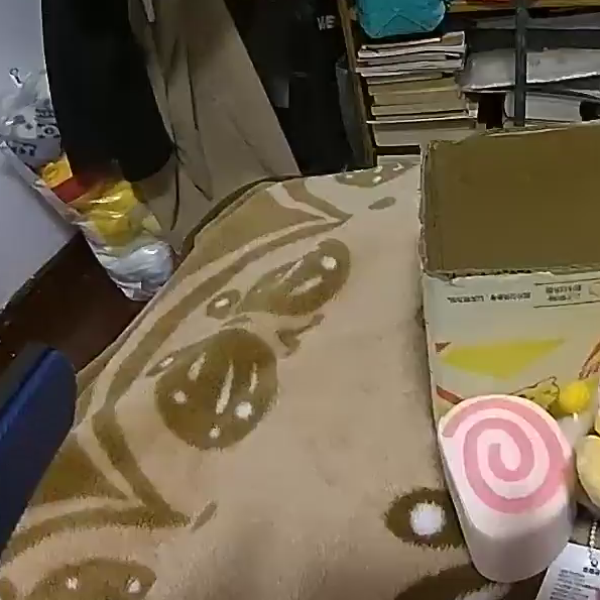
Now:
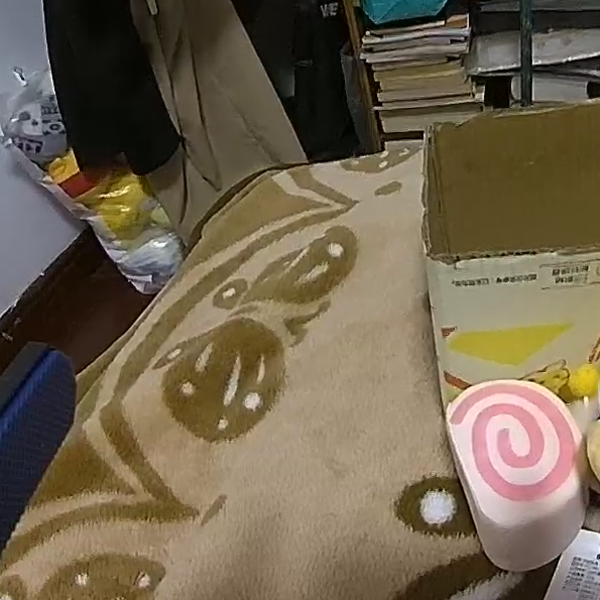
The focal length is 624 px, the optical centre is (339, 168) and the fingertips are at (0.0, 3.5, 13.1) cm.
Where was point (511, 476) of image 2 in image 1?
[501, 489]
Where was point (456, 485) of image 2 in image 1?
[446, 497]
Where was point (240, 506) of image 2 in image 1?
[232, 513]
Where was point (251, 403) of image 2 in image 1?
[243, 413]
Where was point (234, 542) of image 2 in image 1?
[225, 548]
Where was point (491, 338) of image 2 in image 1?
[484, 353]
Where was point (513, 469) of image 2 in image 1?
[504, 482]
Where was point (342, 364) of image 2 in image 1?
[334, 375]
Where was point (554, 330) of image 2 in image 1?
[546, 346]
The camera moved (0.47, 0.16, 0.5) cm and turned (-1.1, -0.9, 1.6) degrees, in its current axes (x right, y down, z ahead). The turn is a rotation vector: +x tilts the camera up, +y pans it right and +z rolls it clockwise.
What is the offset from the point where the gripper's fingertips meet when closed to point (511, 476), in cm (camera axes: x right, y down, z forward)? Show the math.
Same point in image 1: (501, 489)
Lens distortion: too large to triangulate
Depth ≈ 21.8 cm
Right of the camera ≈ 6.8 cm
Down from the camera ≈ 12.2 cm
From the fingertips = (right, down, depth) - fingertips = (6.8, 12.2, 21.8) - (0.0, 3.5, 13.1) = (6.8, 8.7, 8.7) cm
Between the fingers? no
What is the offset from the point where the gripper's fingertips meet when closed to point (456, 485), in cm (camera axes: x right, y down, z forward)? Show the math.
Same point in image 1: (446, 497)
Lens distortion: too large to triangulate
Depth ≈ 27.5 cm
Right of the camera ≈ 5.7 cm
Down from the camera ≈ 15.6 cm
From the fingertips = (right, down, depth) - fingertips = (5.7, 15.6, 27.5) - (0.0, 3.5, 13.1) = (5.7, 12.1, 14.4) cm
Between the fingers? no
